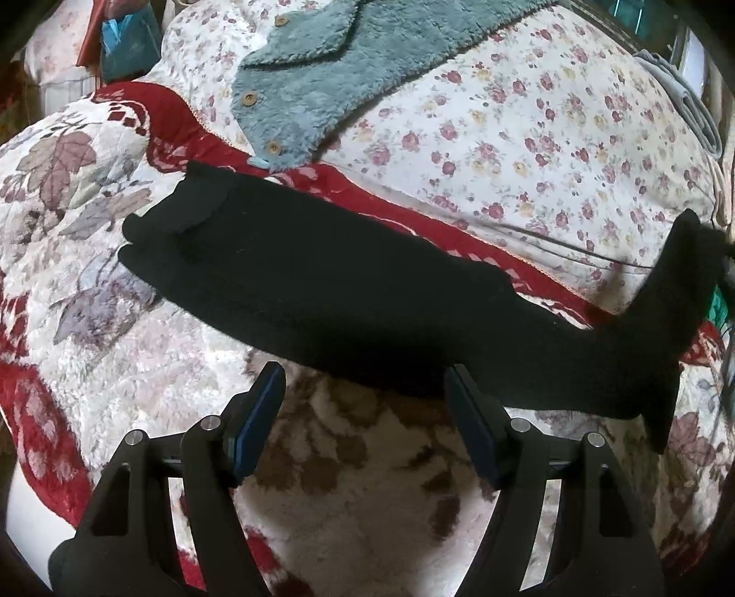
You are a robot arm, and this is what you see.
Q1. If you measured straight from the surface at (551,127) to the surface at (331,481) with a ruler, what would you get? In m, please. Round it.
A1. 0.52 m

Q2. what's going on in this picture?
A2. a two-fingered gripper is over a bed with a long black piece of clothing laid across a red and cream patterned cover, with floral bedding and a fuzzy teal item behind it.

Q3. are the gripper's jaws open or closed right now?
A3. they're open, with a wide gap between them.

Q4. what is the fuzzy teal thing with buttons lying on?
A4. it's lying mostly on the white bedding with small pink and red flowers.

